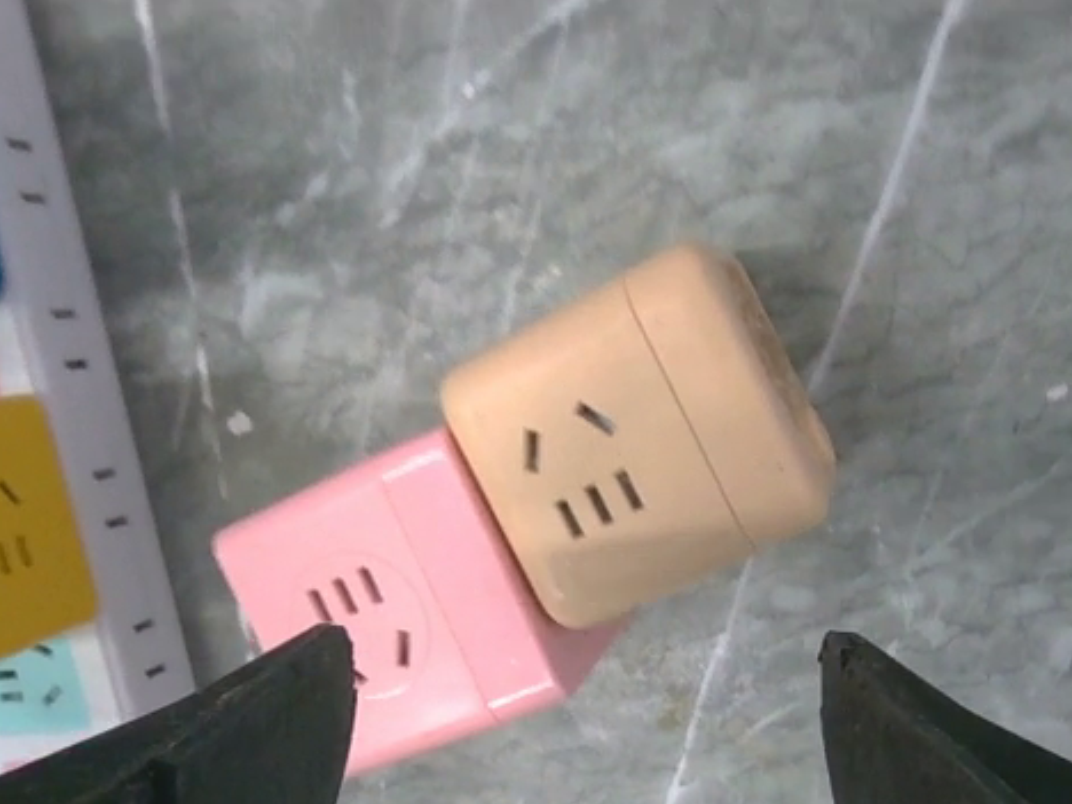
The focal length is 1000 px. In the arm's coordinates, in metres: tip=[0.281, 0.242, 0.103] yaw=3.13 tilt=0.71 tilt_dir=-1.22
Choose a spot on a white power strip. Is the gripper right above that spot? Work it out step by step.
White power strip: pixel (53, 358)
Going straight down, the gripper lands at: (650, 583)
Error right in the picture ~ -0.162 m
Error up in the picture ~ 0.038 m
Picture right, in the arm's axes = (cos(yaw), sin(yaw)) = (cos(3.13), sin(3.13)) = (-1.000, 0.012)
Picture up, in the arm's axes = (-sin(yaw), cos(yaw)) = (-0.012, -1.000)
Move = error right * picture right + error up * picture up = -0.162 * (-1.000, 0.012) + 0.038 * (-0.012, -1.000) = (0.162, -0.040) m
Target = tip + move = (0.281, 0.242) + (0.162, -0.040) = (0.443, 0.202) m
Length of the move = sqrt(0.162**2 + (-0.040)**2) = 0.167 m
Lined up (within 0.02 m)? 0.167 >= 0.02, so no
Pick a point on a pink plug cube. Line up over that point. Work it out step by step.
Pink plug cube: pixel (376, 557)
Going straight down, the gripper lands at: (650, 583)
Error right in the picture ~ -0.055 m
Error up in the picture ~ 0.001 m
Picture right, in the arm's axes = (cos(yaw), sin(yaw)) = (cos(3.13), sin(3.13)) = (-1.000, 0.012)
Picture up, in the arm's axes = (-sin(yaw), cos(yaw)) = (-0.012, -1.000)
Move = error right * picture right + error up * picture up = -0.055 * (-1.000, 0.012) + 0.001 * (-0.012, -1.000) = (0.055, -0.002) m
Target = tip + move = (0.281, 0.242) + (0.055, -0.002) = (0.336, 0.240) m
Length of the move = sqrt(0.055**2 + (-0.002)**2) = 0.055 m
Already lined up (within 0.02 m)? 0.055 >= 0.02, so no
